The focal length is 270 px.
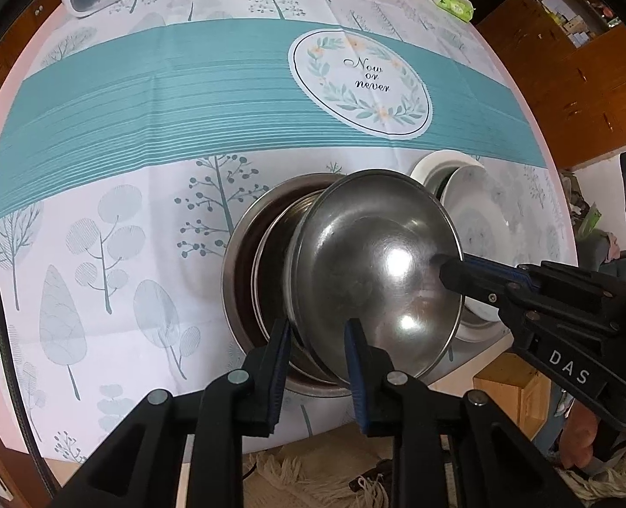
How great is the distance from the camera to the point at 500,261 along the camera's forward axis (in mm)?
277

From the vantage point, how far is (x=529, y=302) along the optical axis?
90 millimetres

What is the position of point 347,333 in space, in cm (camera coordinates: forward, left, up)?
(11.3, -1.5, -3.5)

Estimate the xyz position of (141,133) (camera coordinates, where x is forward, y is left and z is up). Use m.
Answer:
(0.189, 0.155, 0.111)

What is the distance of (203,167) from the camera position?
0.203 metres

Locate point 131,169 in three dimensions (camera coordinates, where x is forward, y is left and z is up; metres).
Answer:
(0.183, 0.155, 0.073)

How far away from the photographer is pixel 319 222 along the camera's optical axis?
0.445ft

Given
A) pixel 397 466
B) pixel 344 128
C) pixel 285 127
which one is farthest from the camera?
pixel 344 128

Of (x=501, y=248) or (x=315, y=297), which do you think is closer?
(x=315, y=297)

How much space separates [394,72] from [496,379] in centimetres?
140.9

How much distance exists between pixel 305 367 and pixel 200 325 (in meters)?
0.089

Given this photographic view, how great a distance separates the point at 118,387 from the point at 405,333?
22.0 cm

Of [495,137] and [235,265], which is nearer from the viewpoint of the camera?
[235,265]

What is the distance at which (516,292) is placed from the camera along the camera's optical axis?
0.329 feet

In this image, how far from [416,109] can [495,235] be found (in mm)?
191

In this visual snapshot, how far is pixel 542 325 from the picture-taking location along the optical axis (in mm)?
74

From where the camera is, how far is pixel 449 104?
1.064 ft

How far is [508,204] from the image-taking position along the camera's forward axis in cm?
27.7

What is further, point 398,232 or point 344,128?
point 344,128

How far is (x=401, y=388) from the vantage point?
0.070m

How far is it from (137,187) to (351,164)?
0.643 ft

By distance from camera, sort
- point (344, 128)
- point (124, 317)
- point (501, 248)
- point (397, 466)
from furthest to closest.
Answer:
point (501, 248) > point (344, 128) > point (124, 317) > point (397, 466)

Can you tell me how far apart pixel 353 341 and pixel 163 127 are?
23.4 centimetres
